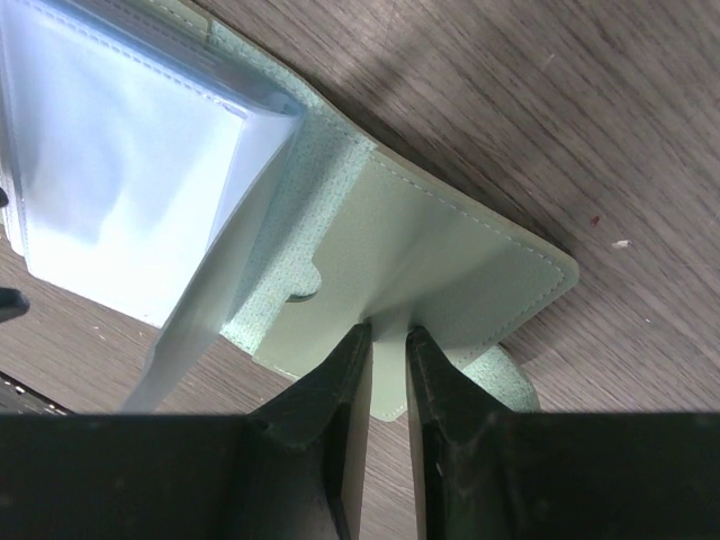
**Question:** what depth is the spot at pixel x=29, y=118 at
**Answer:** 0.120 m

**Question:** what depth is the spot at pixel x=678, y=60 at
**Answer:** 0.082 m

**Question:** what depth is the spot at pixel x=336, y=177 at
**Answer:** 0.119 m

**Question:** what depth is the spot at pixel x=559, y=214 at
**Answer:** 0.109 m

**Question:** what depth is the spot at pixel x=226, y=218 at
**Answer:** 0.122 m

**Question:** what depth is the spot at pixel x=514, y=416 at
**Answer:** 0.033 m

